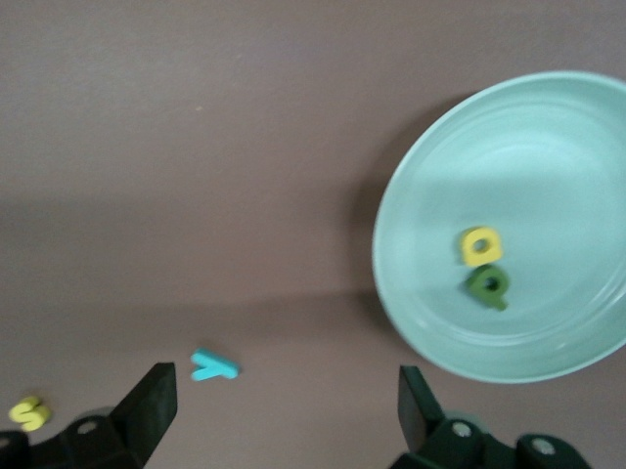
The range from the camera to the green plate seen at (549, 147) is 23.5 centimeters.
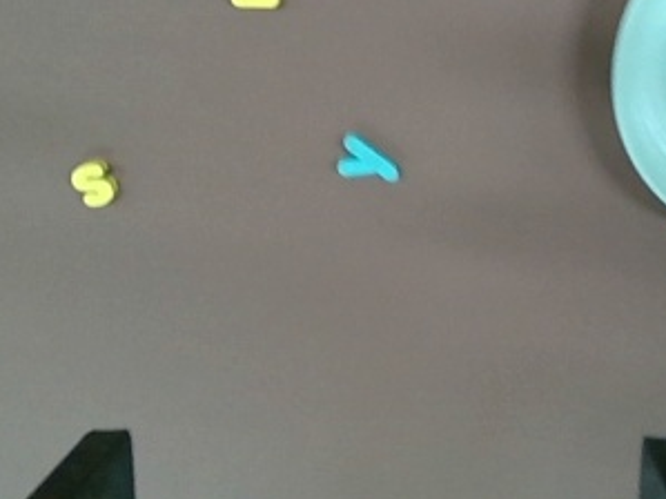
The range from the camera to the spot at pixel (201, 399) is 56.5 centimeters.
